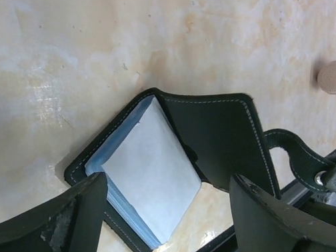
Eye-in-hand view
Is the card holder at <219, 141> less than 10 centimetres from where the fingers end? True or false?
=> True
